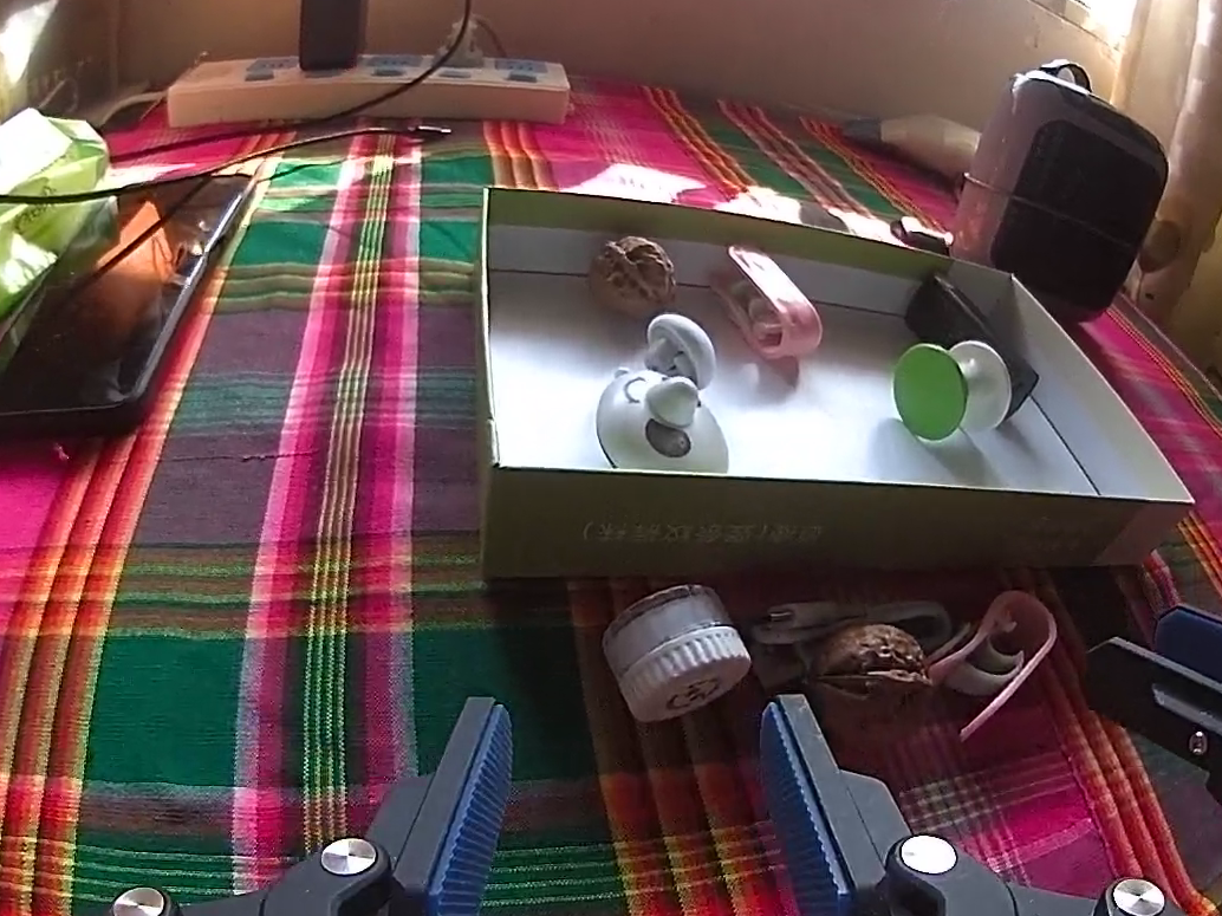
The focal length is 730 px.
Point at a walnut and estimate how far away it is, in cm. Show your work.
Location: (631, 273)
Opposite edges: (591, 266), (675, 287)
Size in the image = sqrt((675 - 591)^2 + (287 - 266)^2) = 87 px
Physical size ≈ 3.0 cm
Depth = focal length * physical size / size in the image = 730 * 3.0 / 87 = 25.2 cm
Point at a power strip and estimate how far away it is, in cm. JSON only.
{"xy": [251, 86], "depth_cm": 32.7}
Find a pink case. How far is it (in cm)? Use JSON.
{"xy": [762, 300], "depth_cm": 25.1}
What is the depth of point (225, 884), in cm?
11.0
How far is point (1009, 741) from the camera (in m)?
0.168
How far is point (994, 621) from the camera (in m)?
0.173
